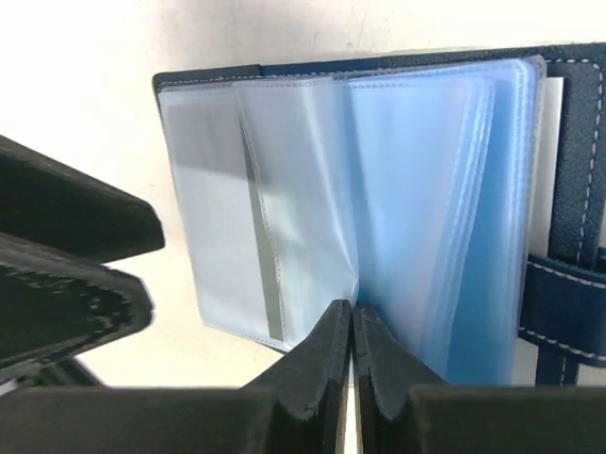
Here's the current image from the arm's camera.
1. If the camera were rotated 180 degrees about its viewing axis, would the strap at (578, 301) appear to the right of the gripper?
No
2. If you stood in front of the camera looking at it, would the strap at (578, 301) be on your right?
No
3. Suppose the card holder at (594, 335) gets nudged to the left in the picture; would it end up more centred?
Yes
